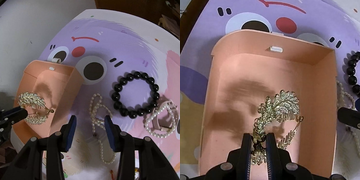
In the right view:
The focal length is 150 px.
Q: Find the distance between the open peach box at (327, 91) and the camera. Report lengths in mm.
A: approximately 161 mm
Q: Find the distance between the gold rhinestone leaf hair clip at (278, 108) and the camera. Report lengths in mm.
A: approximately 136 mm
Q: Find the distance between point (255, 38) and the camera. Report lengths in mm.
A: approximately 151 mm
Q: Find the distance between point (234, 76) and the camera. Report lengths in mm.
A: approximately 171 mm
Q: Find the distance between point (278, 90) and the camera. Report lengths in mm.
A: approximately 179 mm
